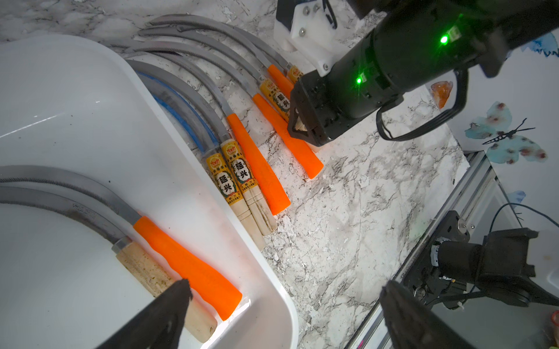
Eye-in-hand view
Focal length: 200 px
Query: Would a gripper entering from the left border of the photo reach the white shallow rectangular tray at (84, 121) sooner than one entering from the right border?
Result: yes
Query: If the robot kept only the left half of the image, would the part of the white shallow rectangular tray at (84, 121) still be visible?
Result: yes
